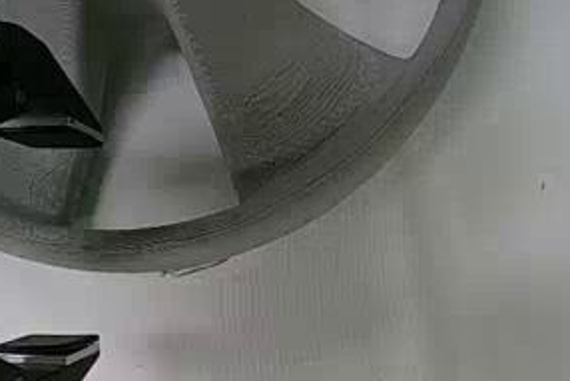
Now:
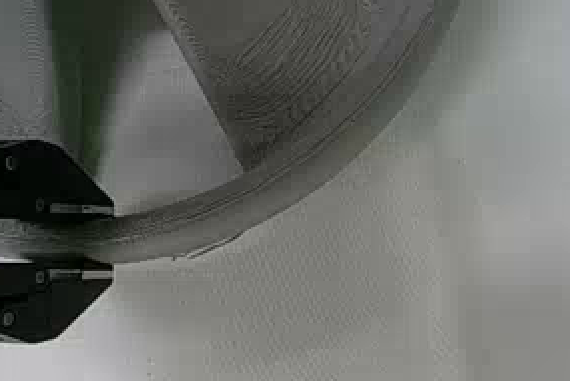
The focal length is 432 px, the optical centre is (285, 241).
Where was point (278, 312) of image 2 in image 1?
[264, 323]
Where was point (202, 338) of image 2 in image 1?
[194, 346]
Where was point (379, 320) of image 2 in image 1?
[356, 331]
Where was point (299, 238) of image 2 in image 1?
[284, 256]
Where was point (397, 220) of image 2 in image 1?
[373, 241]
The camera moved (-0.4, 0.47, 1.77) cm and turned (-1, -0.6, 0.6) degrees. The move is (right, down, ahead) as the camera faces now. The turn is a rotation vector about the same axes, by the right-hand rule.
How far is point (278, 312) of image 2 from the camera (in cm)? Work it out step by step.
In image 1: (264, 323)
Lens distortion: small
Without the rotation = (264, 323) rotated by (1, 0.6, -0.6) degrees = (269, 315)
Parallax in x = 269 - 278 = -9 px, too small to triangulate
Estimated depth ≈ 18.1 cm
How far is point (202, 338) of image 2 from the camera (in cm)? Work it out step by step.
In image 1: (194, 346)
Lens distortion: small
Without the rotation = (194, 346) rotated by (1, 0.6, -0.6) degrees = (200, 339)
Parallax in x = 200 - 202 = -2 px, too small to triangulate
Estimated depth ≈ 18.4 cm
